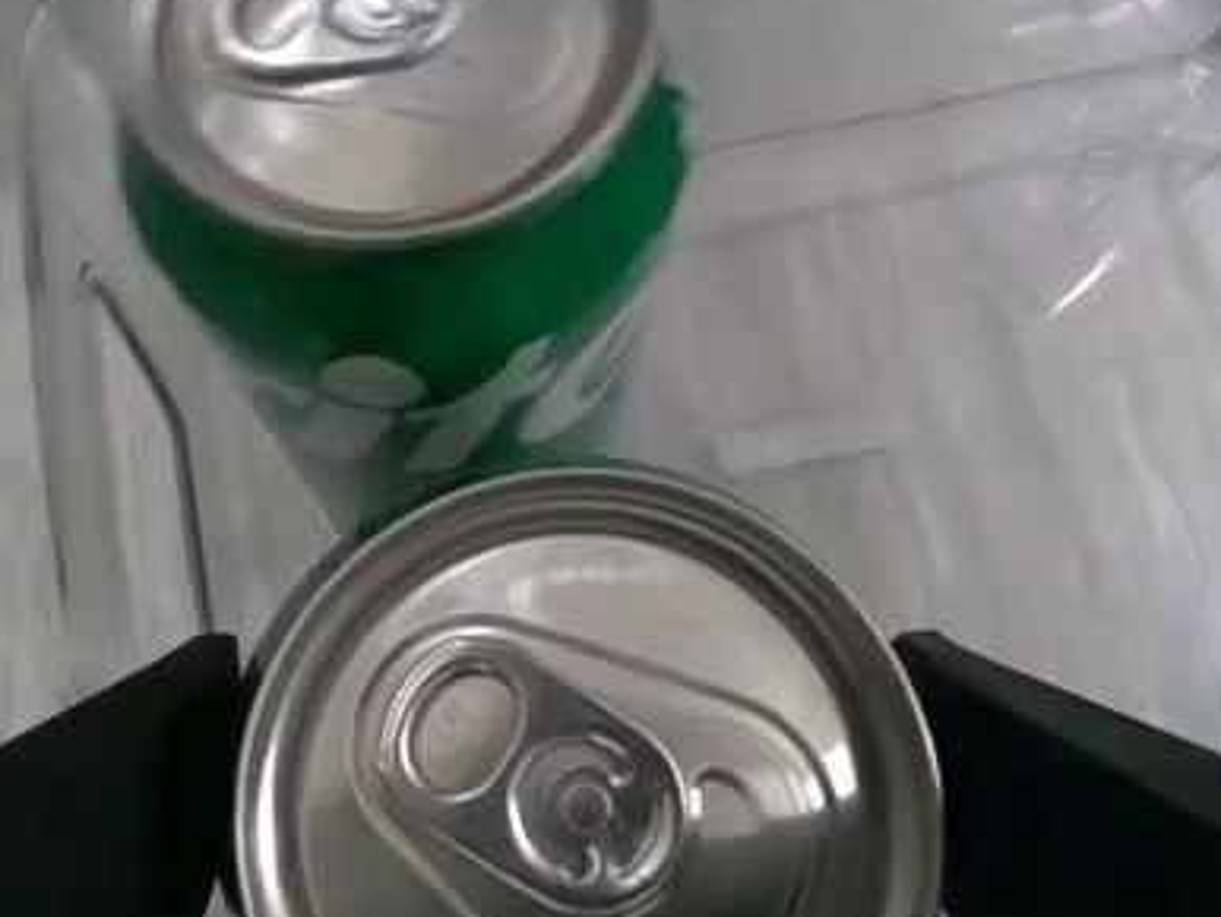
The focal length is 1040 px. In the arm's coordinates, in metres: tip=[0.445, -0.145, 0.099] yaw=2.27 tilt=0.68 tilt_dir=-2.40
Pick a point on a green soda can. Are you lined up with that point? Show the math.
Green soda can: pixel (589, 776)
Spot straight below the gripper: (570, 674)
Error right in the picture ≈ 0.000 m
Error up in the picture ≈ -0.012 m
Picture right, in the arm's axes = (cos(yaw), sin(yaw)) = (cos(2.27), sin(2.27)) = (-0.644, 0.765)
Picture up, in the arm's axes = (-sin(yaw), cos(yaw)) = (-0.765, -0.644)
Move = error right * picture right + error up * picture up = 0.000 * (-0.644, 0.765) + (-0.012) * (-0.765, -0.644) = (0.009, 0.008) m
New position = tip + move = (0.445, -0.145) + (0.009, 0.008) = (0.454, -0.137) m
Distance to move = sqrt(0.009^2 + 0.008^2) = 0.012 m
Lined up (within 0.02 m)? 0.012 < 0.02, so yes
